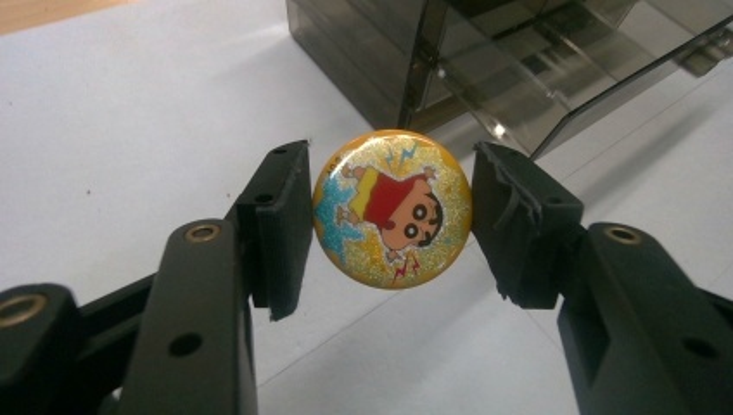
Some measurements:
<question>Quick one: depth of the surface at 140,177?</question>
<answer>8.3 inches</answer>
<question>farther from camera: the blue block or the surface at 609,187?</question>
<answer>Blue block not found</answer>
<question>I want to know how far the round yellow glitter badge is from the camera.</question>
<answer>3.7 inches</answer>
